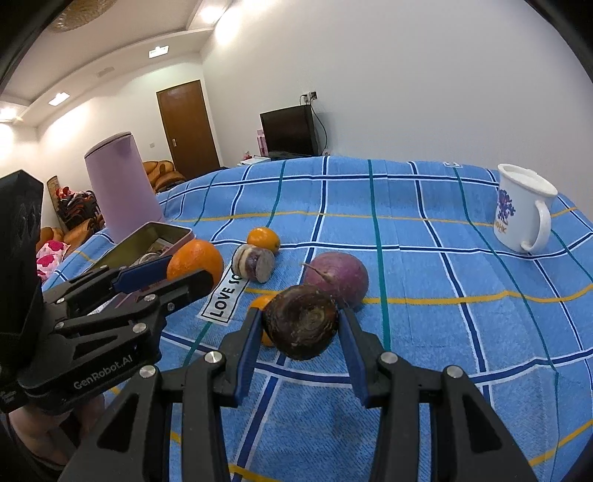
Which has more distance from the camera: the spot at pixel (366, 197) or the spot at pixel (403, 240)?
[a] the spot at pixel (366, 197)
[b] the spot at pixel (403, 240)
[a] the spot at pixel (366, 197)
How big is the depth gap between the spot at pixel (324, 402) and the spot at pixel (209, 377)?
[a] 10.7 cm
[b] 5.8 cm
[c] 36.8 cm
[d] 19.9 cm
[b] 5.8 cm
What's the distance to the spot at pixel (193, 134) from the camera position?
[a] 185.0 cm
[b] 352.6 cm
[b] 352.6 cm
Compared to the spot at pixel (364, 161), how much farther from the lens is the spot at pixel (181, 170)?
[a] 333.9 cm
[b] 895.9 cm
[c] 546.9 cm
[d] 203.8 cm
[a] 333.9 cm
